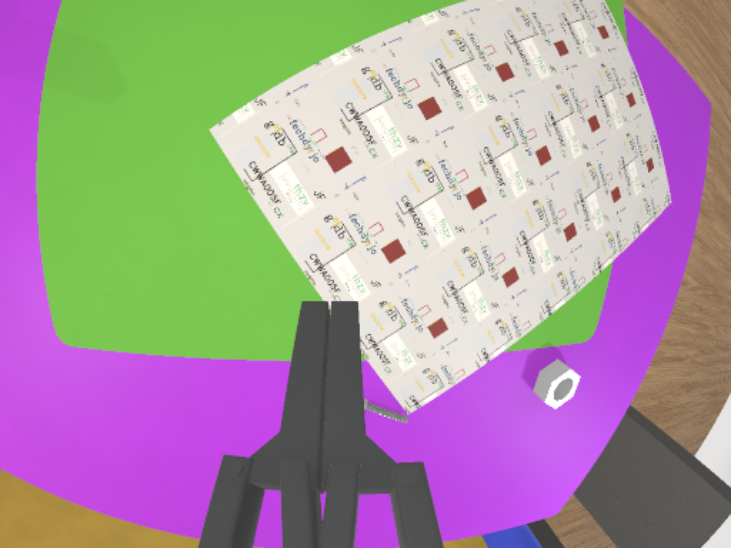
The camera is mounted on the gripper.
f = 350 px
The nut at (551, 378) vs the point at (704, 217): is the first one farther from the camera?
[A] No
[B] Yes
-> A
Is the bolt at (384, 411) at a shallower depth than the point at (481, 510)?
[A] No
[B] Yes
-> B
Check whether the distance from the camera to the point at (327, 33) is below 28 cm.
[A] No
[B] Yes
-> B
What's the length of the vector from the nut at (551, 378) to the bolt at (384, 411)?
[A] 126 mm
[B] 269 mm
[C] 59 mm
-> A
